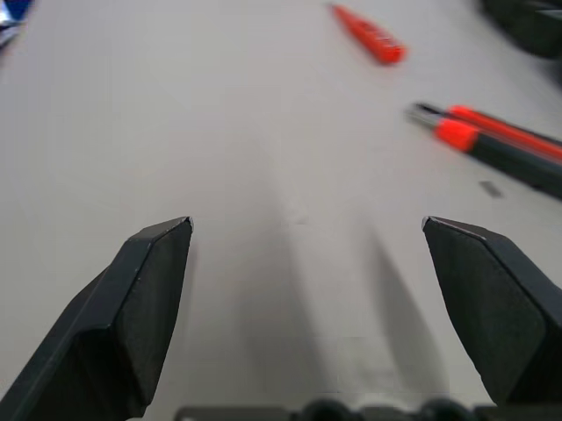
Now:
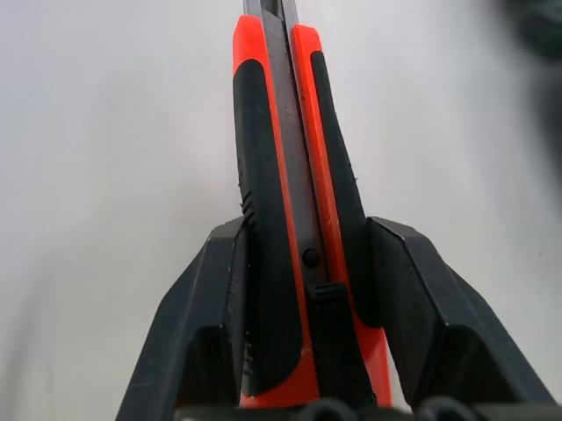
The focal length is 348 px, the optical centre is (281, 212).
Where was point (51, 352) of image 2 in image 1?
[309, 199]
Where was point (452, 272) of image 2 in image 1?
on the gripper
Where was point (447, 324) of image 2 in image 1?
on the gripper
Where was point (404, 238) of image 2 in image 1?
on the gripper
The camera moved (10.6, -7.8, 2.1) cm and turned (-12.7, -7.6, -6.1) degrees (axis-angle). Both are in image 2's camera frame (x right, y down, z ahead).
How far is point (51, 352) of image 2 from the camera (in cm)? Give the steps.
In image 1: (309, 199)
Lens distortion: small
Corrected for the turn = (309, 199) rotated by (12.7, 7.6, 6.1) degrees = (364, 125)
Parallax in x = 364 − 51 = 313 px
Pixels from centre = 364 − 281 = 83 px
Depth = (focal length × move right − pixels from centre × move ahead) ÷ parallax = (348 × 10.6 − 83 × 2.1) ÷ 313 = (3688.8 − 174.3) ÷ 313 = 3514.5 ÷ 313 = 11.2 cm
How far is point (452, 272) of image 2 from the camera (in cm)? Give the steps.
In image 1: it moves with the camera, so can't triangulate
Estimated depth ≈ 6.7 cm
